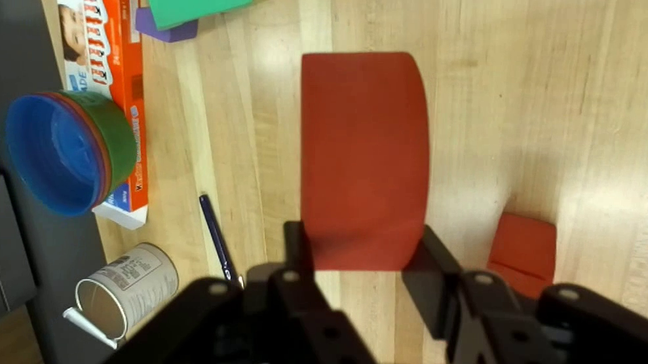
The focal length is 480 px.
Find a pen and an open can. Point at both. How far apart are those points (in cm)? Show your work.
Pen: at (216, 234), depth ≈ 49.9 cm
Open can: at (136, 288), depth ≈ 52.0 cm
Gap across the image ≈ 10.7 cm
Depth gap = 52.0 - 49.9 = 2.1 cm
Straight-line distance = sqrt(gap across the image^2 + depth gap^2) = sqrt(10.7^2 + 2.1^2) = 10.9 cm
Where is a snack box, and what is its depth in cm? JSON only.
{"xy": [116, 78], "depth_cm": 45.7}
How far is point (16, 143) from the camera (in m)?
0.472
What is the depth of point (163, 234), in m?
0.552
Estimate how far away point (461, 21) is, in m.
0.316
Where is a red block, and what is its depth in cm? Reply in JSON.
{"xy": [365, 156], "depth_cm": 14.5}
